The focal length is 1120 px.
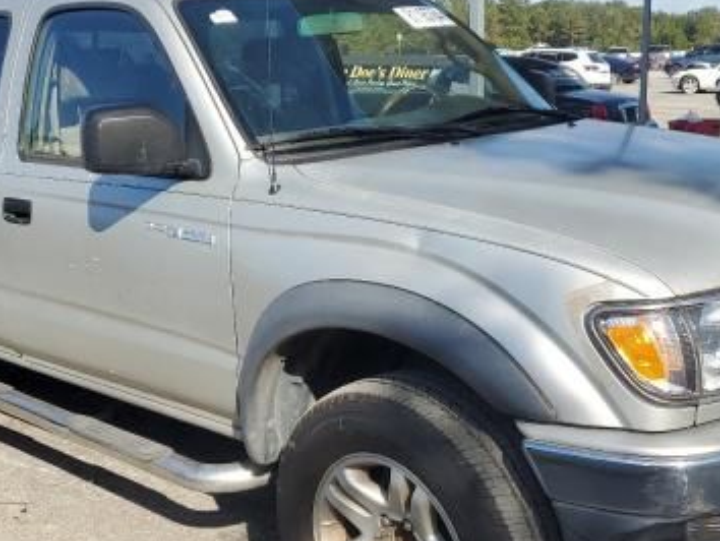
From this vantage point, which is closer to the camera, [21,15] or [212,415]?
[212,415]

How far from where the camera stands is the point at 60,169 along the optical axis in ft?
12.5

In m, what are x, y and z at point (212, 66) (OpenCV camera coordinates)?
(-0.45, -0.62, 3.45)

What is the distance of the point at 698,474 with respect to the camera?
2321 mm

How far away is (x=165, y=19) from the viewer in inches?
140

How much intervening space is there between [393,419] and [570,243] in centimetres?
60

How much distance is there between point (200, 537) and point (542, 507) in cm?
183

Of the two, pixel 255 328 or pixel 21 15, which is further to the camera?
pixel 21 15

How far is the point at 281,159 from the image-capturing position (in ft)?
10.6

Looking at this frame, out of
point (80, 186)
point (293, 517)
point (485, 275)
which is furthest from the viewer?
point (80, 186)

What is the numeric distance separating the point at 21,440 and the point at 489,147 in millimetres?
2838

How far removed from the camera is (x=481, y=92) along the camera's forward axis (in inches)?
162

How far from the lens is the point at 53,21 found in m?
4.01

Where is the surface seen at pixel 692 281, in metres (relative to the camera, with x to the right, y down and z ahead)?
(0.73, 0.02, 2.45)

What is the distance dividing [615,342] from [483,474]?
0.43 meters

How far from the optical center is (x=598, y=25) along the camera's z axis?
2760 inches

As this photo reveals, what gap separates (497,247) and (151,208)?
4.12 feet

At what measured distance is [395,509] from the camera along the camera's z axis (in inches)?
112

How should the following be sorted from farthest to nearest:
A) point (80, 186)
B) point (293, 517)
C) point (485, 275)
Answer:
point (80, 186), point (293, 517), point (485, 275)

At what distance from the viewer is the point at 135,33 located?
12.1ft

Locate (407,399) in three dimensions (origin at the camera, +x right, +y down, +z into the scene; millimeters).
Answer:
(116, 313, 2709)

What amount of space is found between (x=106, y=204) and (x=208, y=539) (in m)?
1.28

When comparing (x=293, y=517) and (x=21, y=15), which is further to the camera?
(x=21, y=15)
